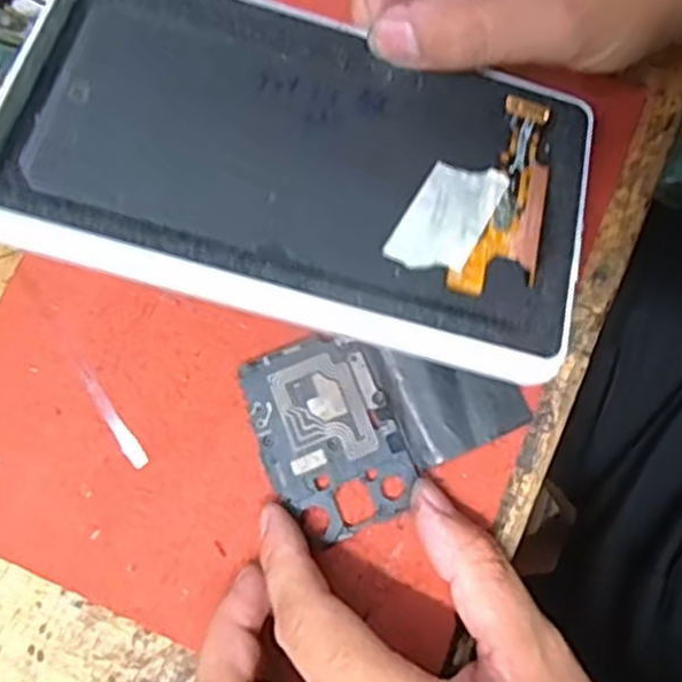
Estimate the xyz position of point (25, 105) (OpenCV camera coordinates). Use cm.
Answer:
(-9.2, -7.0, 22.8)

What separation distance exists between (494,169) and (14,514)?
208 millimetres

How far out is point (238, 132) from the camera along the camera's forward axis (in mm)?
241

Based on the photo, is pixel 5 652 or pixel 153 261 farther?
pixel 5 652

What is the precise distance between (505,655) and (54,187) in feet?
0.628

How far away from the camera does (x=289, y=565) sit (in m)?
0.251

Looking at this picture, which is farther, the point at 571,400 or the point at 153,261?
the point at 571,400

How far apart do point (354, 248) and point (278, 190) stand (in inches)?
1.17

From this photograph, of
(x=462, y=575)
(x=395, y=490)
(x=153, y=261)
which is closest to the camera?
(x=153, y=261)

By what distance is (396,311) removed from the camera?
226mm

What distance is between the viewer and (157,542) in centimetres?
28.5

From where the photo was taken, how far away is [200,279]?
0.735 ft

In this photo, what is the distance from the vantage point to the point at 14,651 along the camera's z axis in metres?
0.287

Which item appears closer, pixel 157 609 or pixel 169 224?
pixel 169 224

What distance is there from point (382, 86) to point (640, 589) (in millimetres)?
305

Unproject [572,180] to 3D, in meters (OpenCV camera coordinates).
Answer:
(0.076, -0.053, 0.249)

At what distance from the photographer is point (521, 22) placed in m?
0.229

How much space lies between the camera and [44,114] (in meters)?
0.229

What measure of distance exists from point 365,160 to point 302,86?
0.032 meters

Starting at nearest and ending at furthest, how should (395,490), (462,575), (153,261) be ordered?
1. (153,261)
2. (462,575)
3. (395,490)

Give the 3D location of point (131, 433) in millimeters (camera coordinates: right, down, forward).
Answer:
(-76, 33, 293)

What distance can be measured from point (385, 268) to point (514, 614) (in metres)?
0.115

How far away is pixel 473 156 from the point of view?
25.0 cm
